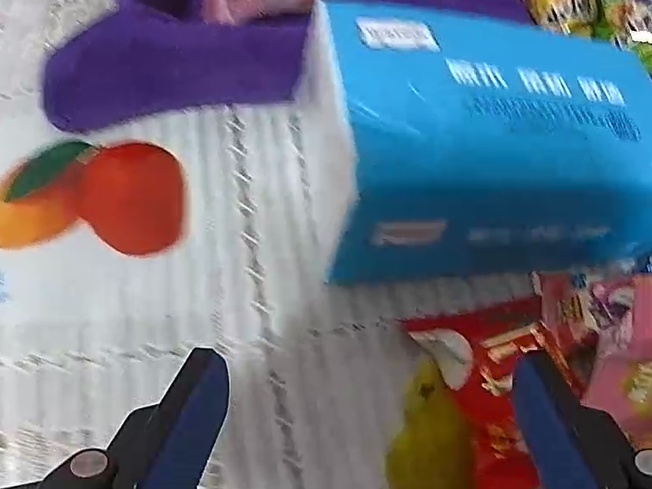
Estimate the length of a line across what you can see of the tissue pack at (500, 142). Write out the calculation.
True size ≈ 10.0 cm
Endpoints: (494, 19), (508, 274)
Size in pixels = √((508 − 494)² + (274 − 19)²) = 255 px
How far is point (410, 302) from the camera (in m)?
0.189
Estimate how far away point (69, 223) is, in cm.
17.0
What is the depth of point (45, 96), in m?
0.176
